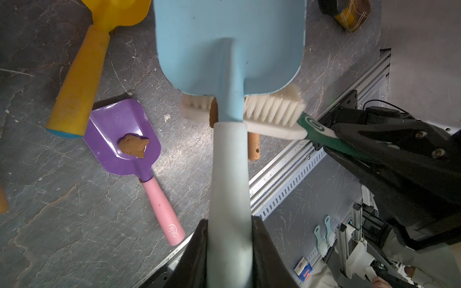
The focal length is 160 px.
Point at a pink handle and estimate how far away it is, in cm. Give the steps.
Pixel: (164, 211)
Endpoints: (148, 180), (179, 243)
Size in pixels = √((179 − 148)² + (243 − 180)²) = 70 px
True size ≈ 9.5 cm
Distance from the camera = focal length × true size ÷ size in pixels = 160 × 9.5 ÷ 70 = 21.7 cm
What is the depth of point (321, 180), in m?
0.492
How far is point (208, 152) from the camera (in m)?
0.272
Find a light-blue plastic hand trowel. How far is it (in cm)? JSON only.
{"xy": [250, 54], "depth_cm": 8.5}
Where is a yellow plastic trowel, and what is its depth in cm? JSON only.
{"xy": [114, 13], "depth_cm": 16.8}
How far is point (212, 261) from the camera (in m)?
0.061
